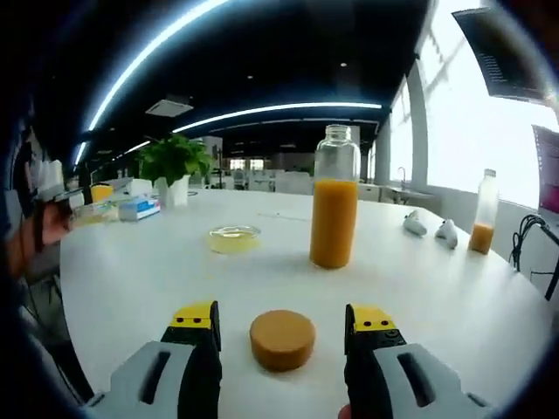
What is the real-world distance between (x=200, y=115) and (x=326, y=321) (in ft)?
17.735

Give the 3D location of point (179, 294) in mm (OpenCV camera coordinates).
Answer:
(-126, 92, 175)

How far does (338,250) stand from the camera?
25.9 cm

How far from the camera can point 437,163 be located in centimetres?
133.2

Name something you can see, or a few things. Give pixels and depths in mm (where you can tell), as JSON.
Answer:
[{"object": "Petri dish", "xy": [234, 237], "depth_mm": 374}, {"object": "white table", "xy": [131, 279]}, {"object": "tissue box", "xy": [140, 208], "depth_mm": 448}, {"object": "uncapped glass bottle", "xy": [334, 201]}, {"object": "brown round cap", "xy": [282, 339], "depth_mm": 106}, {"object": "potted plant", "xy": [175, 164], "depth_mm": 595}]

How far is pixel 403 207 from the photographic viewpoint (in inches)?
35.37

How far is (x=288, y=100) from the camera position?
3637mm

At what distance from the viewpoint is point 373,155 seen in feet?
16.956

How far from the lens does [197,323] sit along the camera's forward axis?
2.88 inches

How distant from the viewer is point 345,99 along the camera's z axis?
132.12 inches

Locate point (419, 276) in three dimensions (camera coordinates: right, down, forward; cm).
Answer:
(20.1, 9.3, 22.0)

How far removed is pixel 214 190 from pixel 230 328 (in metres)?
1.321

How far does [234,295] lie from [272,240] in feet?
0.626

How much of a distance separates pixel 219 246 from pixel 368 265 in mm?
262

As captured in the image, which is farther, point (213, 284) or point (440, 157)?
point (440, 157)

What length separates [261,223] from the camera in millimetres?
499

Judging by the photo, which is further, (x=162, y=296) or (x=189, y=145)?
(x=189, y=145)

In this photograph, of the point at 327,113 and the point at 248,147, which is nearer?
the point at 327,113
